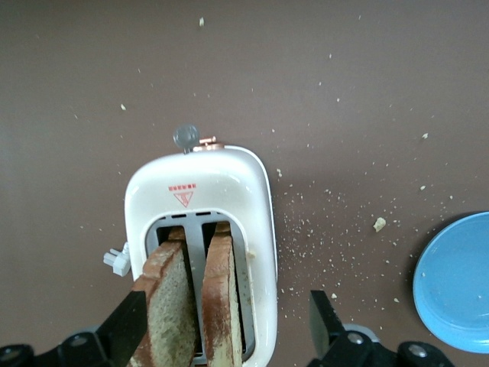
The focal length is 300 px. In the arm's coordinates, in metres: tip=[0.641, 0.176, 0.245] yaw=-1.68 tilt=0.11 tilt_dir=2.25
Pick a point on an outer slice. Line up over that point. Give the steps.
Outer slice: at (172, 298)
Going straight down, the gripper lands at: (243, 241)
Error right in the image ≈ -0.056 m
Error up in the image ≈ -0.038 m
Image right, in the arm's axes = (cos(yaw), sin(yaw)) = (cos(-1.68), sin(-1.68)) = (-0.109, -0.994)
Image up, in the arm's axes = (-sin(yaw), cos(yaw)) = (0.994, -0.109)
Move = error right * image right + error up * image up = -0.056 * (-0.109, -0.994) + (-0.038) * (0.994, -0.109) = (-0.032, 0.060) m
Goal = tip + move = (0.641, 0.176) + (-0.032, 0.060) = (0.609, 0.236) m
Distance to move = sqrt((-0.032)^2 + 0.060^2) = 0.068 m
Lined up before the move (within 0.02 m)? 0.068 >= 0.02, so no
